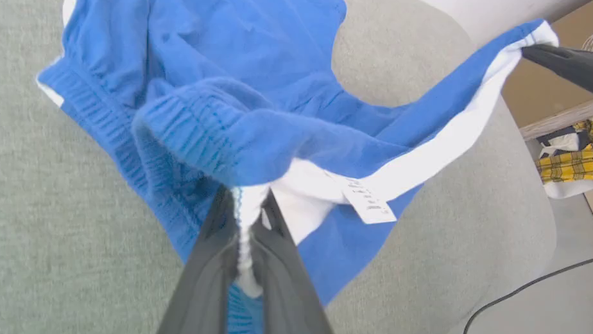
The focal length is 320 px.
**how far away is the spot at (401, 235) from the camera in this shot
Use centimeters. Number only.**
30.5

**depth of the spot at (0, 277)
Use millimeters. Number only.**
129

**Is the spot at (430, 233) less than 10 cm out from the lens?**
no

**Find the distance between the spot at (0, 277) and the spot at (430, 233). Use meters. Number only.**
0.337

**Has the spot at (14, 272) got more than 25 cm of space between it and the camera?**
no

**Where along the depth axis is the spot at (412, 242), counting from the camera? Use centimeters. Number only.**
31.5

